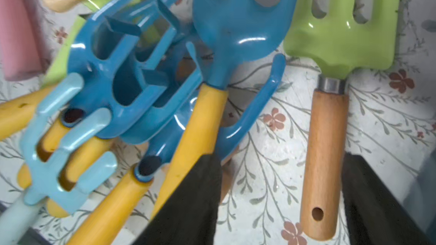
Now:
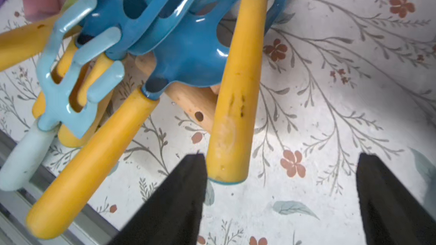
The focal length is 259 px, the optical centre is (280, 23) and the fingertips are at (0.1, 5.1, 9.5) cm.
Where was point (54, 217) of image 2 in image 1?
out of view
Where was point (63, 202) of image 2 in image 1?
out of view
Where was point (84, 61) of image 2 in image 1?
[72, 148]
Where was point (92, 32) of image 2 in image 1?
[81, 105]
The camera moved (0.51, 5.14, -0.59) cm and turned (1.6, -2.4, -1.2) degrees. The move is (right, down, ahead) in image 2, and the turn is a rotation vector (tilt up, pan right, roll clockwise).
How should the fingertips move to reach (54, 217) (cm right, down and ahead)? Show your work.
In image 1: out of view, so can't triangulate
Estimated depth ≈ 16.4 cm
Right of the camera ≈ -14.3 cm
Down from the camera ≈ 11.5 cm
Offset = (right, down, depth) - fingertips = (-14.3, 11.5, 16.4) - (0.1, 5.1, 9.5) = (-14.4, 6.4, 6.9) cm
Between the fingers? no
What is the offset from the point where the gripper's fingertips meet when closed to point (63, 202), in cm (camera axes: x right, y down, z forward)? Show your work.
In image 1: out of view, so can't triangulate
Estimated depth ≈ 16.6 cm
Right of the camera ≈ -14.0 cm
Down from the camera ≈ 10.8 cm
Offset = (right, down, depth) - fingertips = (-14.0, 10.8, 16.6) - (0.1, 5.1, 9.5) = (-14.1, 5.7, 7.1) cm
Between the fingers? no
